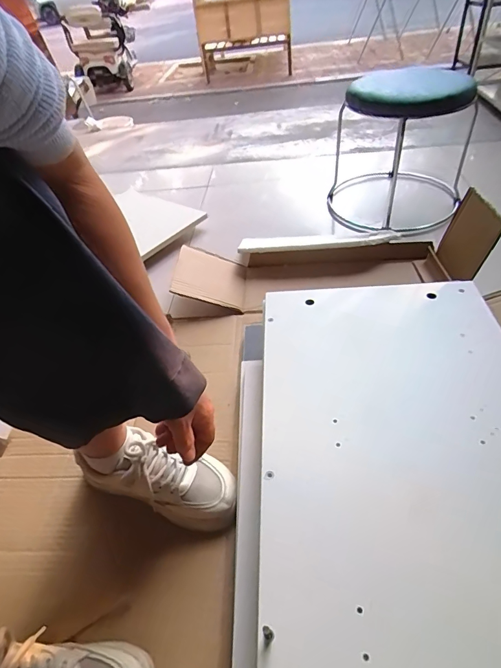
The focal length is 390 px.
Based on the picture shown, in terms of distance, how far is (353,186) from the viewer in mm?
1258

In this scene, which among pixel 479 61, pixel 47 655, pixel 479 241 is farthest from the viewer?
pixel 479 61

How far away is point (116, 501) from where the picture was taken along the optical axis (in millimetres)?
578

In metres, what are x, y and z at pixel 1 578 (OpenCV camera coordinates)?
(-0.324, 0.319, 0.506)

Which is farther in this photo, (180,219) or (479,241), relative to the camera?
(180,219)

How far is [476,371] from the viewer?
511 millimetres

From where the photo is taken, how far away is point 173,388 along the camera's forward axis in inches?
13.11

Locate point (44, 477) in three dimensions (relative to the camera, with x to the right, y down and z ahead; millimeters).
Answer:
(-324, 225, 610)

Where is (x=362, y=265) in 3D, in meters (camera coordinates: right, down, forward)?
(0.267, -0.164, 0.929)

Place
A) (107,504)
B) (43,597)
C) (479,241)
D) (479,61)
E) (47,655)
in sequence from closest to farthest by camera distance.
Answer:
(47,655) < (43,597) < (107,504) < (479,241) < (479,61)

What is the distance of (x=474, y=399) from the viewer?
479 mm

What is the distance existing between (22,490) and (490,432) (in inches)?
25.86

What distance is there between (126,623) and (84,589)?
73mm

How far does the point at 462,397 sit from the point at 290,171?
1.07 m

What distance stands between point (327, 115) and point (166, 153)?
2.526 ft

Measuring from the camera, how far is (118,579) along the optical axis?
0.50 m

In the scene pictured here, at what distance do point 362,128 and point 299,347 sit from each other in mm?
1351

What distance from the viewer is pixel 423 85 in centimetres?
89.9

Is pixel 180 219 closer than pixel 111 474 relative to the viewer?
No

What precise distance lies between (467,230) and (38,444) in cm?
88.6

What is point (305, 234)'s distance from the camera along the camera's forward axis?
1051mm

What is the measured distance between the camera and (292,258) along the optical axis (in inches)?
36.32

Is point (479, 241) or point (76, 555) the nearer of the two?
point (76, 555)
